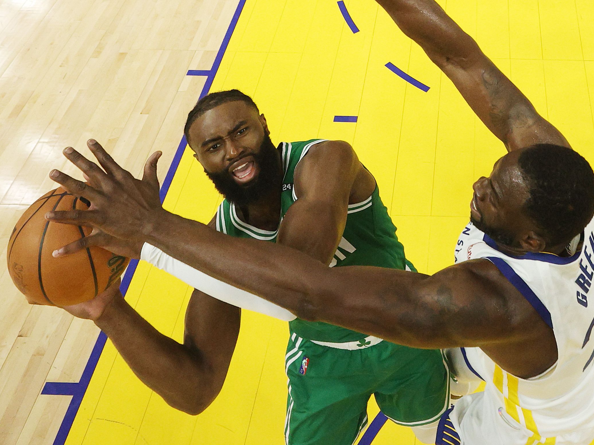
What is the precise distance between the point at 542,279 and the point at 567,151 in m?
0.42

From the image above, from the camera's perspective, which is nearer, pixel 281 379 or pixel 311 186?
pixel 311 186

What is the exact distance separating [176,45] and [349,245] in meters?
4.36

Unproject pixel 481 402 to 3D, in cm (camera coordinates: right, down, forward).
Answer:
(83, 81, 296)

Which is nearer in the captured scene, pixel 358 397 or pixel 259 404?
pixel 358 397

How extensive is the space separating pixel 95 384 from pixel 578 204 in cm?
308

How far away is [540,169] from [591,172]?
0.19 meters

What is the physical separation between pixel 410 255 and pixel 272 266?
8.40 ft

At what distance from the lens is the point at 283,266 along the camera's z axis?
203cm

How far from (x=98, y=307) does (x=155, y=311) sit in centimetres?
178

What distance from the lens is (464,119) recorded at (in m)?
5.37

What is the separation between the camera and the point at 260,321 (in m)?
4.28

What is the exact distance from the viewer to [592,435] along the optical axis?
2.65m

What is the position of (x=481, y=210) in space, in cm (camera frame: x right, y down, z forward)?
(63, -4, 222)

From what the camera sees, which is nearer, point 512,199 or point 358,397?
point 512,199

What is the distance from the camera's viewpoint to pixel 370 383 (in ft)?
9.65

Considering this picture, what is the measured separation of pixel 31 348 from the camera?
4.28m

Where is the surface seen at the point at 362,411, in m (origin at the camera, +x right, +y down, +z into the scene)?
(0.31, 0.89, 3.10)

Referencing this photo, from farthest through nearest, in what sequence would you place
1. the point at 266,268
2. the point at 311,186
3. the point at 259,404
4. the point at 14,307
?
the point at 14,307 > the point at 259,404 > the point at 311,186 > the point at 266,268

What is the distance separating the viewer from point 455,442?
3138 mm

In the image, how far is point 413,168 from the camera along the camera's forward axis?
5.03 m

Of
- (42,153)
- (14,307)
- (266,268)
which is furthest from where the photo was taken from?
(42,153)

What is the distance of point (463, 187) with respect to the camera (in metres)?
4.85
